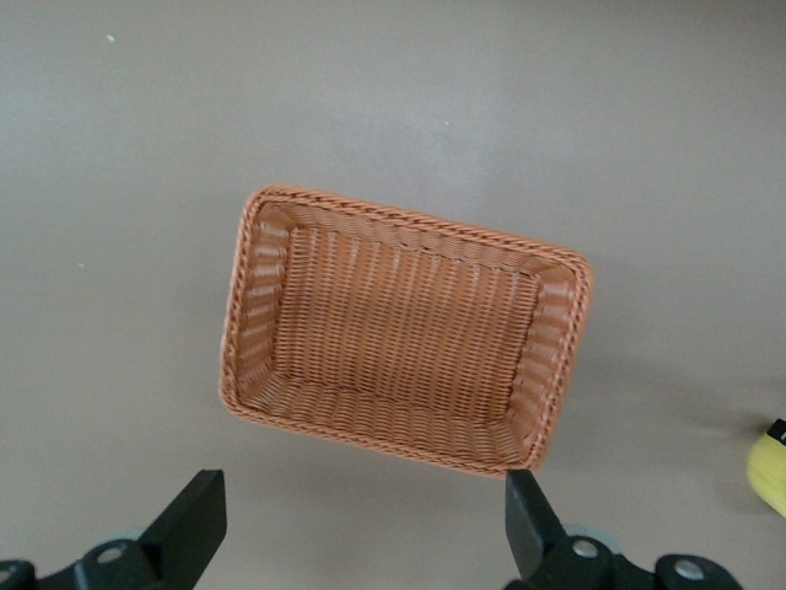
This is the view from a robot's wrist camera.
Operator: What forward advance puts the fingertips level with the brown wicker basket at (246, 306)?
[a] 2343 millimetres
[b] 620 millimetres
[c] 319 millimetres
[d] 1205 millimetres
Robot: [c] 319 millimetres
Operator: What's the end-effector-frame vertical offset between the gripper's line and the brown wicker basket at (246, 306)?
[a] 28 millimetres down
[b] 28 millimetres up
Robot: [b] 28 millimetres up
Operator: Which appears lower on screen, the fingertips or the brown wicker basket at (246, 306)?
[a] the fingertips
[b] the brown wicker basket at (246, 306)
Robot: [a] the fingertips
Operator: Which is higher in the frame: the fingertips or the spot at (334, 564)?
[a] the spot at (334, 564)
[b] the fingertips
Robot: [b] the fingertips
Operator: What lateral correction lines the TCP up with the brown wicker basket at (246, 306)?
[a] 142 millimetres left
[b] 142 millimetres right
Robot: [a] 142 millimetres left
